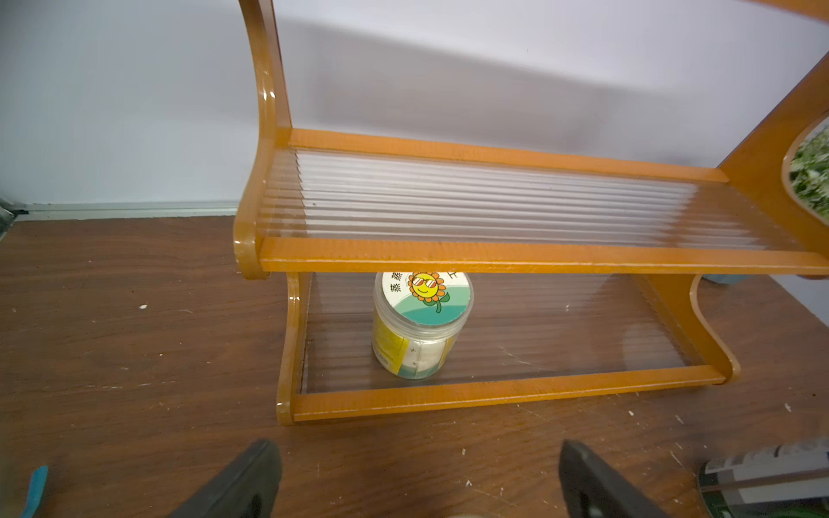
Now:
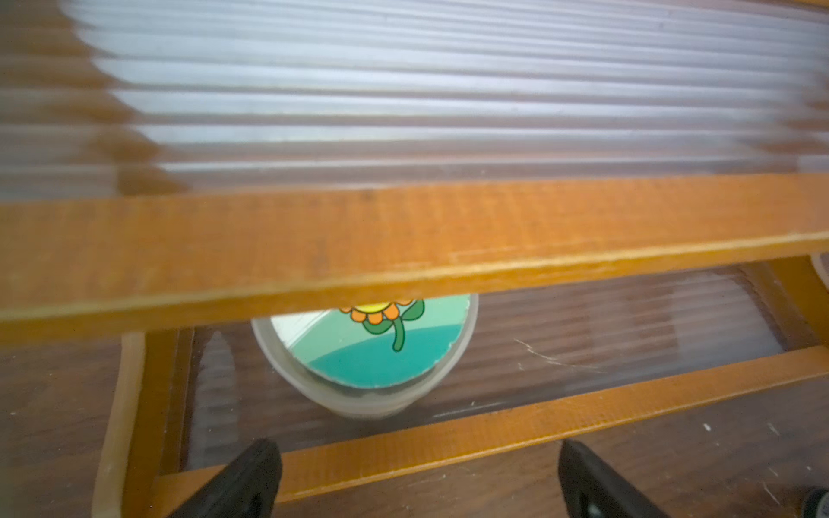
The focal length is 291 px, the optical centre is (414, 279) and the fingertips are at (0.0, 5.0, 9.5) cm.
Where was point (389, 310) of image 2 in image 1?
[434, 297]
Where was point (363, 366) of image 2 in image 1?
[423, 317]
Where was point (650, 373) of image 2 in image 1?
[588, 373]
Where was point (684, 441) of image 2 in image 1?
[614, 419]
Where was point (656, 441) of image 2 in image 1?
[594, 417]
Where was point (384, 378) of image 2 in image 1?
[432, 322]
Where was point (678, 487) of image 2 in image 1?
[609, 446]
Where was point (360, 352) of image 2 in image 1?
[422, 311]
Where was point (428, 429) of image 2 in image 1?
[446, 386]
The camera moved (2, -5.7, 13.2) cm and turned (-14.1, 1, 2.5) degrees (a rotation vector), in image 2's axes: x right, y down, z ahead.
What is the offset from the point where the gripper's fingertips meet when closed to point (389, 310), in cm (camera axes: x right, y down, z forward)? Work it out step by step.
In image 1: (434, 297)
Lens distortion: small
Without the rotation = (434, 297) rotated by (14.1, -1, -2.5) degrees = (428, 224)
Parallax in y = 224 - 310 = -86 px
Pixels from centre = 224 - 279 = -55 px
Depth = (focal length * move down - pixels from centre * move ahead) / parallax = (291 * (-5.7) - (-55) * 13.2) / (-86) = (-1658.7 - (-726)) / (-86) = -932.7 / (-86) = 10.8 cm
Right of the camera = (x - centre x) * depth / focal length = (389 - 414) * 10.8 / 291 = -0.9 cm
Down from the camera = (y - centre y) * depth / focal length = (310 - 279) * 10.8 / 291 = 1.2 cm
Offset = (right, down, depth) - fingertips = (-0.9, 1.2, 10.8) - (0.0, 5.0, 9.5) = (-0.9, -3.8, 1.3) cm
Between the fingers? no
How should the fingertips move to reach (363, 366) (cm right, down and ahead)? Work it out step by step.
In image 1: (423, 317)
Lens distortion: small
Without the rotation = (423, 317) rotated by (14.1, -1, -2.5) degrees = (418, 245)
Parallax in y = 245 - 366 = -121 px
Pixels from centre = 245 - 279 = -34 px
Depth = (focal length * move down - pixels from centre * move ahead) / parallax = (291 * (-5.7) - (-34) * 13.2) / (-121) = (-1658.7 - (-448.8)) / (-121) = -1209.9 / (-121) = 10.0 cm
Right of the camera ~ -1.8 cm
Down from the camera ~ 2.8 cm
Offset = (right, down, depth) - fingertips = (-1.8, 2.8, 10.0) - (0.0, 5.0, 9.5) = (-1.8, -2.2, 0.5) cm
Between the fingers? no
